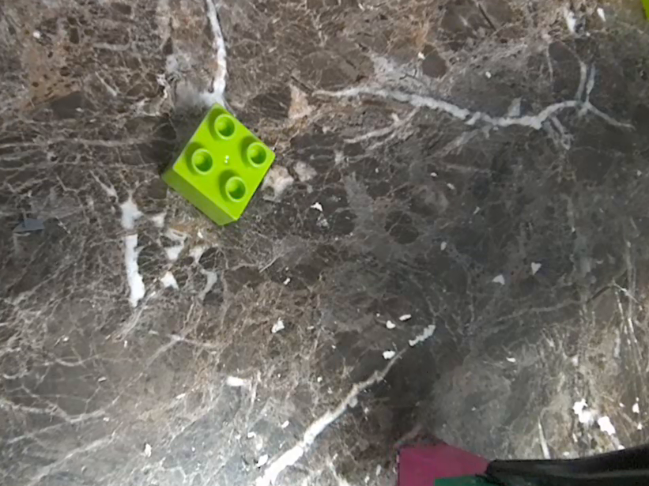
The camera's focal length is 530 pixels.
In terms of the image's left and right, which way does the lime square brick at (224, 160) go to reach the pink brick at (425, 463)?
Right
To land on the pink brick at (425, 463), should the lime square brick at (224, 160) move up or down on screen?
Down
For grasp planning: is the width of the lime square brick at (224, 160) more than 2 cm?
Yes
